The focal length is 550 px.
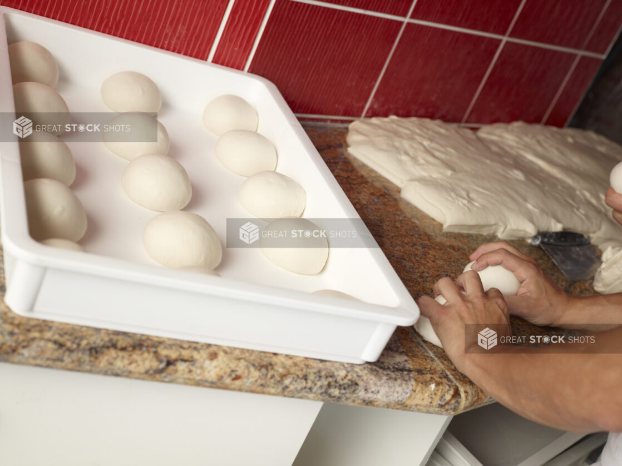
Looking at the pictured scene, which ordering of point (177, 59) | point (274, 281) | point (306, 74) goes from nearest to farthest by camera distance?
point (274, 281), point (177, 59), point (306, 74)

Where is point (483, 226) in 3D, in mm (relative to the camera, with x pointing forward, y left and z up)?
(1440, -454, 17)

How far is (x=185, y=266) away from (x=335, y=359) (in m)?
0.27

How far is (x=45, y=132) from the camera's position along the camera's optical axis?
947 mm

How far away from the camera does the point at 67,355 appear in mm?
667

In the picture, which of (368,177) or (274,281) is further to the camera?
(368,177)

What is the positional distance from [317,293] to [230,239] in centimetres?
27

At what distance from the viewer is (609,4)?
2.22m

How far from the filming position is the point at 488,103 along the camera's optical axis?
6.91ft

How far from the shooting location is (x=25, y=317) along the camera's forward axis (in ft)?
2.21

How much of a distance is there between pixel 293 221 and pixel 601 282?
0.91 meters

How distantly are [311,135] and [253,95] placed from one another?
0.25m

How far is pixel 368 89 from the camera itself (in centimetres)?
172

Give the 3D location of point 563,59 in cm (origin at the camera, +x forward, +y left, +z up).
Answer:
(223, -103, 71)

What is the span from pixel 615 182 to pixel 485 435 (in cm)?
75

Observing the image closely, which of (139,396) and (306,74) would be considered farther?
(306,74)

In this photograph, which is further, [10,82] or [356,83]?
[356,83]

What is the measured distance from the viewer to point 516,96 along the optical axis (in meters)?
2.18

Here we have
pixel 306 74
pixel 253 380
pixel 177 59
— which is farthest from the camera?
pixel 306 74

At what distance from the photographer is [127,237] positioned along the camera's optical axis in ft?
3.01

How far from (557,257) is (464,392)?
0.74m

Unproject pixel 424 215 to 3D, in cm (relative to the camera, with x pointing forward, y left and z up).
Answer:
(143, -30, 5)

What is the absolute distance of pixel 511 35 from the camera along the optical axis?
6.40ft
